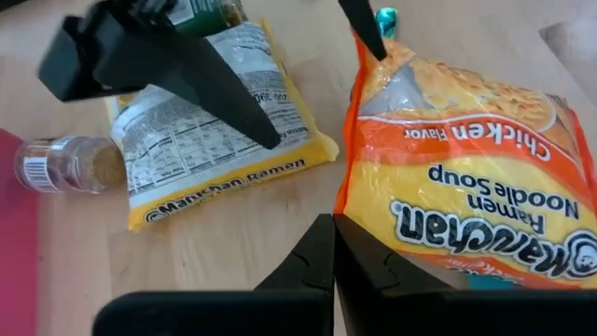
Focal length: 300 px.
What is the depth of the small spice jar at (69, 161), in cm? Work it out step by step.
Real span ≈ 3.7 cm
Edges: (69, 136), (69, 190)
Span in pixels = 190 - 136 = 54 px
Depth = focal length × real span / span in pixels = 300 × 3.7 / 54 = 20.6 cm
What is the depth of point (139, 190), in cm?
18.3
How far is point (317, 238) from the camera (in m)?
0.083
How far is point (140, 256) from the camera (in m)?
0.206
